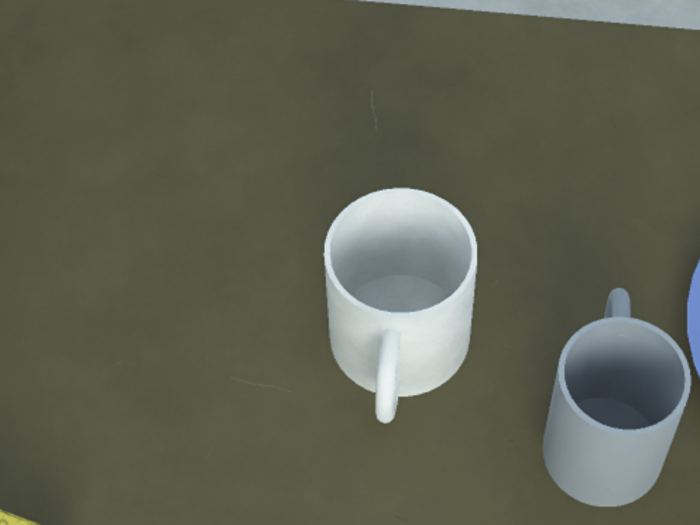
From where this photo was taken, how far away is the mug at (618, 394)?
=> 0.836 m.
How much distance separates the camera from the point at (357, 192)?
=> 0.928 m.
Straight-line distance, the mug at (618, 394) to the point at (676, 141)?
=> 0.196 m.
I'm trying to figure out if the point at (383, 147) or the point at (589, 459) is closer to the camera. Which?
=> The point at (589, 459).
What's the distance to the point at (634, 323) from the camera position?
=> 0.769 m.
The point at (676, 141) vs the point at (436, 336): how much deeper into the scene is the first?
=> 0.142 m.
